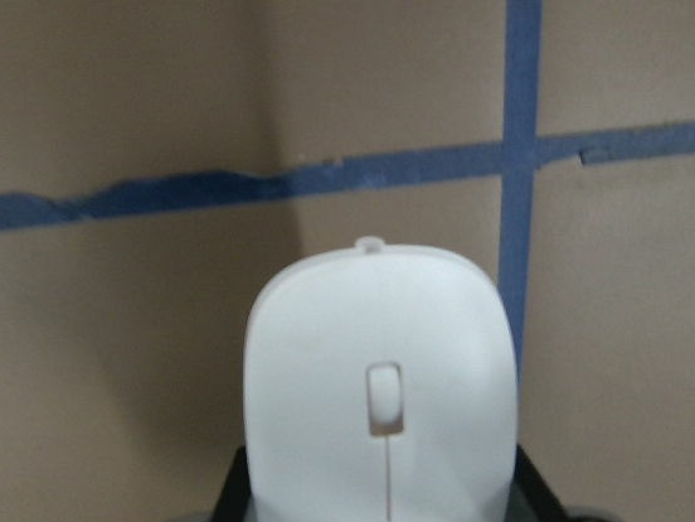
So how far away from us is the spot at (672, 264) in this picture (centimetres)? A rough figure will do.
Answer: 19
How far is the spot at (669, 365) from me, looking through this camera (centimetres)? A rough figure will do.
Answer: 21
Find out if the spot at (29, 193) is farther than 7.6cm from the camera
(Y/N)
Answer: Y
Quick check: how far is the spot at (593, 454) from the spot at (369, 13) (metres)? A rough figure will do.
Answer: 0.18
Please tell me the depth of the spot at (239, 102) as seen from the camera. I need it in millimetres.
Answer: 149
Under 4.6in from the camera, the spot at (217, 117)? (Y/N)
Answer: N
